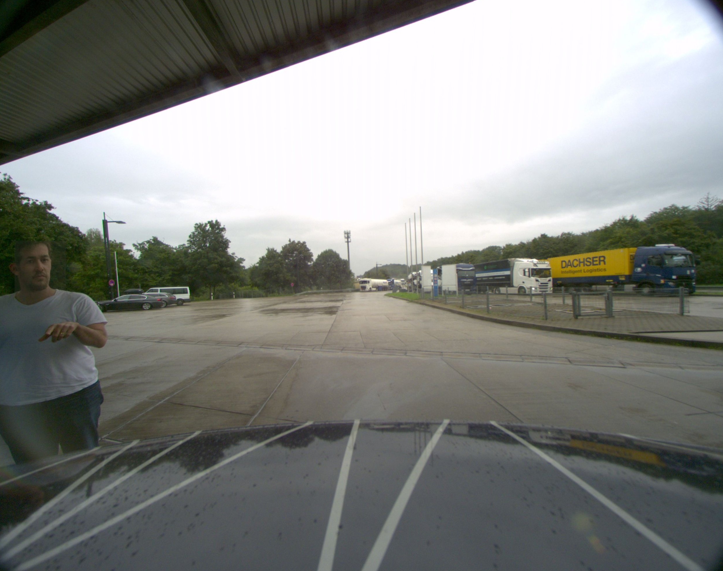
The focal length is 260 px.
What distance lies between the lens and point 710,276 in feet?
101

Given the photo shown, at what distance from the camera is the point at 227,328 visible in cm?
1086

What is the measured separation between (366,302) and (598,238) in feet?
130

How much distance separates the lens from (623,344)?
6.52 meters

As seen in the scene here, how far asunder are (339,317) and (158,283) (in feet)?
118

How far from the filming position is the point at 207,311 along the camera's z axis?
66.3 ft

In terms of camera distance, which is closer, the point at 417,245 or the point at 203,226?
the point at 417,245

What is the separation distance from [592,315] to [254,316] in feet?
52.1

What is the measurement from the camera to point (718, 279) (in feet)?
101

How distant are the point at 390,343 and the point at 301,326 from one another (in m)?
4.97

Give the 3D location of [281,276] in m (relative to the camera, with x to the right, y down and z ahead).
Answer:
(-16.93, -1.79, 54.54)

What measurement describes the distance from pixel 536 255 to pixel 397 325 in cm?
5293

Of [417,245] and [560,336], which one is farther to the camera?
[417,245]

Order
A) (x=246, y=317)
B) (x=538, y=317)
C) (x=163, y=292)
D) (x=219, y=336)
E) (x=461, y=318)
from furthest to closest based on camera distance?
(x=163, y=292)
(x=246, y=317)
(x=461, y=318)
(x=538, y=317)
(x=219, y=336)

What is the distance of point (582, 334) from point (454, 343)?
361 cm

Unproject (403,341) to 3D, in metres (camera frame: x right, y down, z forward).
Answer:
(1.17, 1.61, 7.57)

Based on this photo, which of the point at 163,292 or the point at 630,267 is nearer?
the point at 630,267

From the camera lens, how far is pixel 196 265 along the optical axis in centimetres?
4012

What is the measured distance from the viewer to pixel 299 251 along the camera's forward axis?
58.1 m

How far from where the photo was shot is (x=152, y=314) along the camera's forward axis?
748 inches

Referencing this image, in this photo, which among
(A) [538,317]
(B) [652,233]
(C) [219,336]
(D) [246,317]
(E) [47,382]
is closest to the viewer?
(E) [47,382]

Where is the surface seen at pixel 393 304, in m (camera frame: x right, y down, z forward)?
(2.46, 1.54, 21.24)

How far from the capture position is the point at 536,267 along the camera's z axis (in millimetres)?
27306
